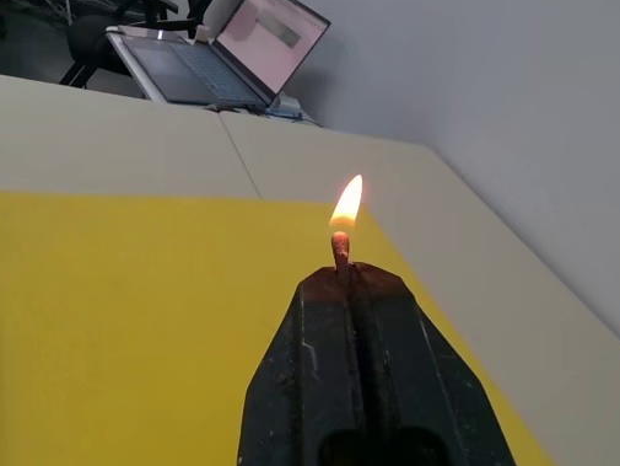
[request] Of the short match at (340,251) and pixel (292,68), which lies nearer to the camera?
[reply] The short match at (340,251).
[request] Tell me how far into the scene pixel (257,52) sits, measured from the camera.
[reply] 1117 millimeters.
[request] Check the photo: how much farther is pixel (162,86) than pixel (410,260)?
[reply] 426 millimeters.
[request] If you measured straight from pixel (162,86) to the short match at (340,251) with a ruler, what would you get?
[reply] 925 millimeters.
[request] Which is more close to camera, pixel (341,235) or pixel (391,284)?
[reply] Pixel (391,284).
